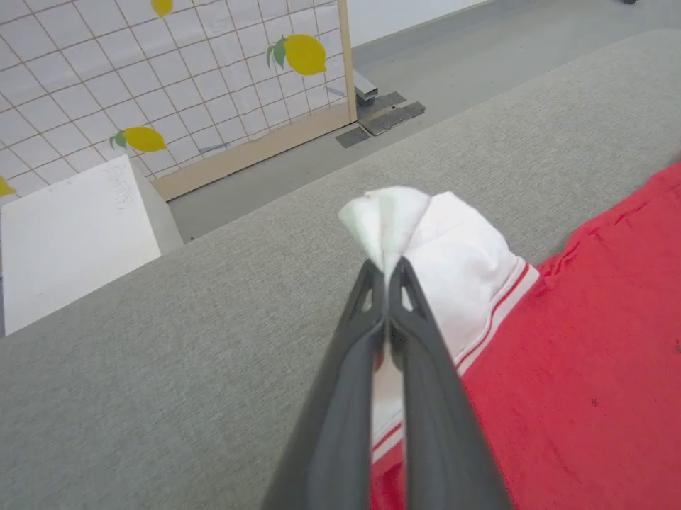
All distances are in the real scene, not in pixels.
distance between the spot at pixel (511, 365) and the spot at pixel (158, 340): 20 centimetres
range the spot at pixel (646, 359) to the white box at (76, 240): 68 centimetres
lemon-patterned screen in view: Yes
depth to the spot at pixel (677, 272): 19 centimetres
